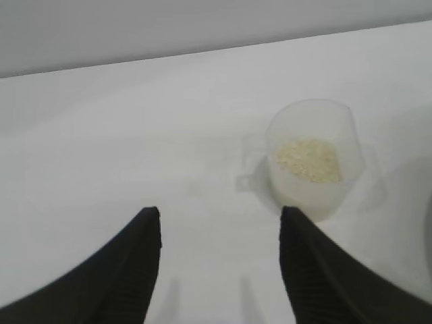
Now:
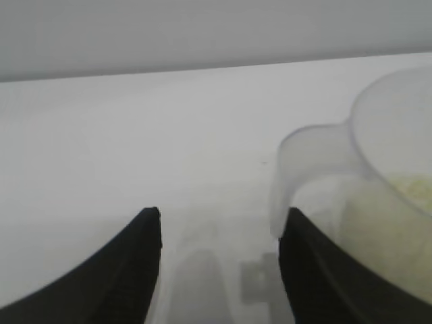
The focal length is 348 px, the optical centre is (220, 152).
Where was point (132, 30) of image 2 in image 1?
[165, 29]
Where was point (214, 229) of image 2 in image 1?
[222, 165]
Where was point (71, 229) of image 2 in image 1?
[151, 166]
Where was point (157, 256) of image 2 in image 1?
on the gripper
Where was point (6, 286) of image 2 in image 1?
[128, 194]
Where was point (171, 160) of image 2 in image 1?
[197, 125]
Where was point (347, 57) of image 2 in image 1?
[316, 35]
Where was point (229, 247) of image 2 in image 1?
[229, 174]
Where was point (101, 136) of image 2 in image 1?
[155, 110]
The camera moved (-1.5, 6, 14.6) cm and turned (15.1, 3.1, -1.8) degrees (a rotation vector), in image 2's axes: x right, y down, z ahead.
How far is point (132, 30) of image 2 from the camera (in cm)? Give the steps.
Same point in image 1: (165, 29)
Lens distortion: small
Corrected for the turn = (165, 29) rotated by (-15.1, -3.1, 1.8) degrees = (151, 123)
Shift in y = 123 - 30 = 93 px
Pixels from centre = 123 - 152 = -29 px
Depth = (focal length * move down - pixels from centre * move ahead) / shift = (348 * 6 - (-29) * 14.6) / 93 = (2088 - (-423.4)) / 93 = 2511.4 / 93 = 27.0 cm
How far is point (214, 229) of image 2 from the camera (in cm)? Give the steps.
Same point in image 1: (222, 165)
Lens distortion: small
Corrected for the turn = (222, 165) rotated by (-15.1, -3.1, 1.8) degrees = (201, 260)
Shift in y = 260 - 229 = 31 px
Pixels from centre = 260 - 152 = 108 px
Depth = (focal length * move down - pixels from centre * move ahead) / shift = (348 * 6 - 108 * 14.6) / 31 = (2088 - 1576.8) / 31 = 511.2 / 31 = 16.5 cm
